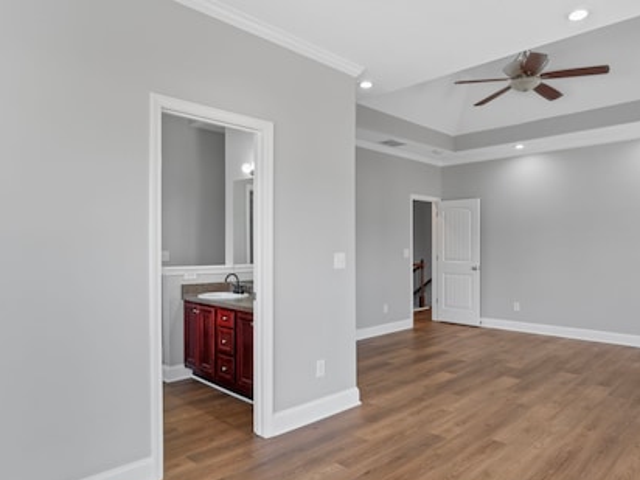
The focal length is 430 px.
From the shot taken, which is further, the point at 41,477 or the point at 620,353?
the point at 620,353

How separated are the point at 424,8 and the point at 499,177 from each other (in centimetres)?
479

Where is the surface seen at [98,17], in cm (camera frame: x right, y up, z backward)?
(-114, 114, -230)

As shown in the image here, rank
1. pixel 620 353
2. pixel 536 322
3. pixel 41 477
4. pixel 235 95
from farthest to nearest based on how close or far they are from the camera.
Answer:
pixel 536 322 > pixel 620 353 > pixel 235 95 > pixel 41 477

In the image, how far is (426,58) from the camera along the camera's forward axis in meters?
3.48

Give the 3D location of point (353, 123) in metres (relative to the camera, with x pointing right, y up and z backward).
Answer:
(0.29, 0.98, -3.70)

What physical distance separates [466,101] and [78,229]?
18.5 feet

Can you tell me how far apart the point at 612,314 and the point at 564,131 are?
2.60 m

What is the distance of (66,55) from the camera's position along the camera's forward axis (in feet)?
7.19

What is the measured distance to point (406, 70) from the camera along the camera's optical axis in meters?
3.75

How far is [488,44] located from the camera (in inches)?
127

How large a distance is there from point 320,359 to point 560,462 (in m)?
1.75

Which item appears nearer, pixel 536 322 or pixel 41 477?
pixel 41 477

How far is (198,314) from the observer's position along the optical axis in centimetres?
421

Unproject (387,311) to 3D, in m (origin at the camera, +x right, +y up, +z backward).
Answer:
(1.07, -1.13, -6.66)

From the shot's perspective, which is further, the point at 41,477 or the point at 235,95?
the point at 235,95

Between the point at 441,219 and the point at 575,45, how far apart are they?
340cm

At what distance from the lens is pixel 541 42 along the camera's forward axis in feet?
10.5

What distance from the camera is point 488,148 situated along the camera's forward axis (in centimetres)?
657

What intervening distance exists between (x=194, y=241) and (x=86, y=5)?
363 cm

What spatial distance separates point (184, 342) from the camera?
14.6ft

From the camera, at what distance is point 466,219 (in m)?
7.26

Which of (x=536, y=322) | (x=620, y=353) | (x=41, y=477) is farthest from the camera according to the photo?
(x=536, y=322)
